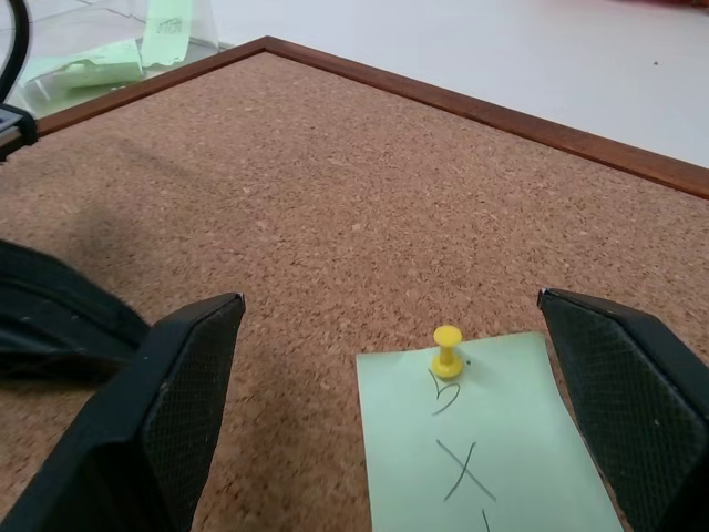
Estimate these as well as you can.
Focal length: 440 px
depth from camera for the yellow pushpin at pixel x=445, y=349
Approximately 107 millimeters.
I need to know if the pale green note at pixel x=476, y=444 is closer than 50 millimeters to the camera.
No.
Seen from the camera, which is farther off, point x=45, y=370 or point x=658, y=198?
Point x=658, y=198.
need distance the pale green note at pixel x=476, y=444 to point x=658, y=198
Approximately 125 millimeters.
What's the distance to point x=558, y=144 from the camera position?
Approximately 188 millimeters.
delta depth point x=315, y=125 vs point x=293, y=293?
Approximately 80 millimeters.
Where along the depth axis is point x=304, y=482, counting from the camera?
Approximately 97 millimeters.
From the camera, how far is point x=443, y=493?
Approximately 93 millimeters.
